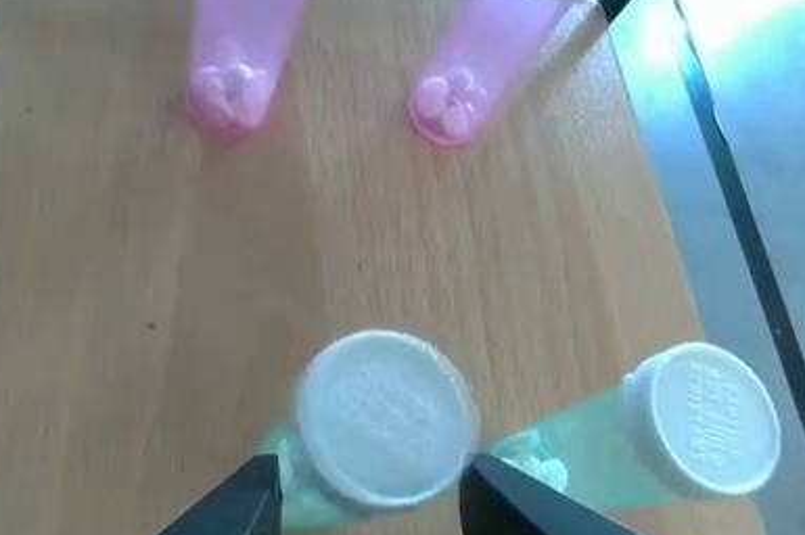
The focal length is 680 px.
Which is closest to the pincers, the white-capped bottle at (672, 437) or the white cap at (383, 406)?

The white cap.

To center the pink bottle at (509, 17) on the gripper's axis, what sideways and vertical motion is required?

Right 0.035 metres; up 0.077 metres.

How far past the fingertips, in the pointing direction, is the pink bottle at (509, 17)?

0.084 metres.

